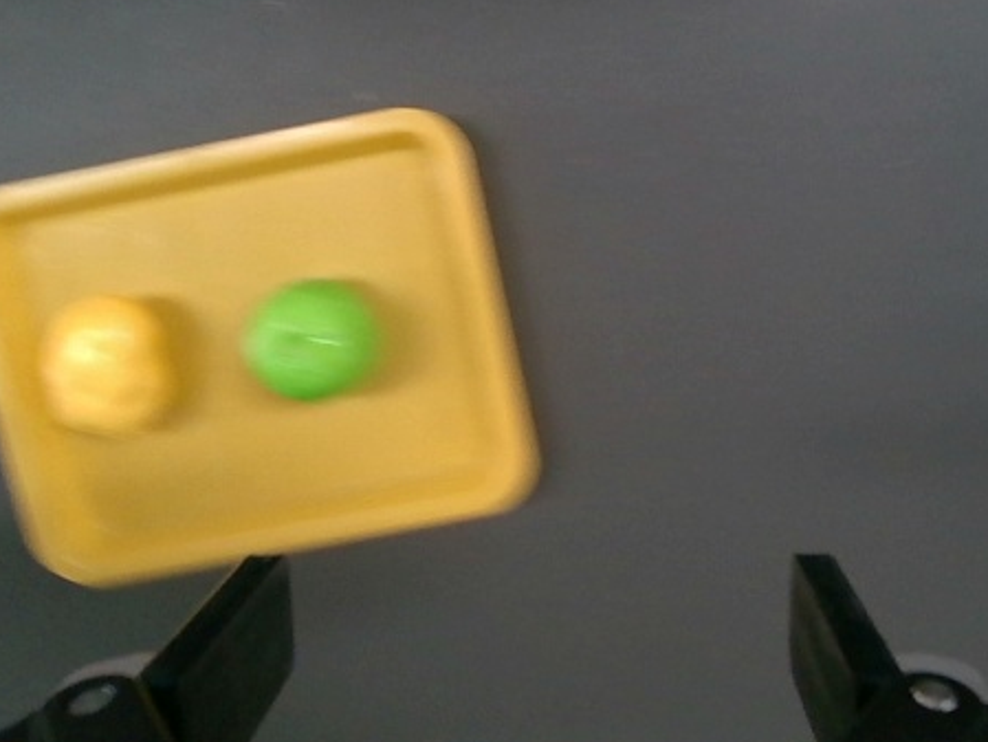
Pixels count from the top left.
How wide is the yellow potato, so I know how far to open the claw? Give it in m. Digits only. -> 0.074
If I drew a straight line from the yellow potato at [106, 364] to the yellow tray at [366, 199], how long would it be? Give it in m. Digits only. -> 0.181
